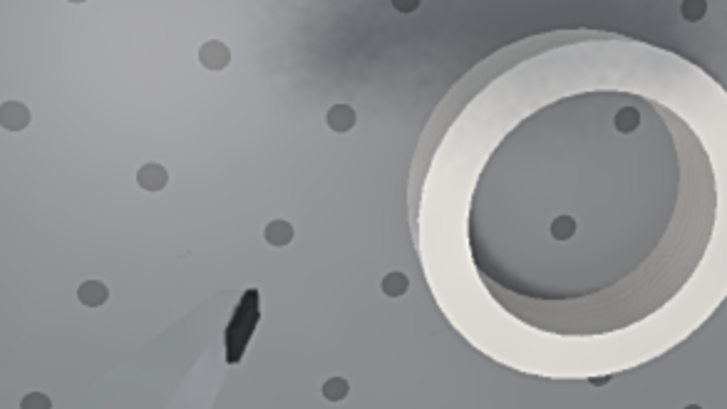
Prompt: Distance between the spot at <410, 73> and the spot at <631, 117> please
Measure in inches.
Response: 2.9in.

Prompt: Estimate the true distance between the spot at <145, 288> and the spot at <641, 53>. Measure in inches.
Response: 6.3in.

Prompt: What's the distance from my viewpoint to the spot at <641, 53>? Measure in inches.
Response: 8.3in.

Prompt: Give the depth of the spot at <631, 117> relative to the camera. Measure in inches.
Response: 9.6in.

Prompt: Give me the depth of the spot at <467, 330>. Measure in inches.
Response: 9.3in.

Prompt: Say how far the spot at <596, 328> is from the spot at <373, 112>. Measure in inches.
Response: 3.8in.

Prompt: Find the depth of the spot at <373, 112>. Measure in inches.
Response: 9.3in.

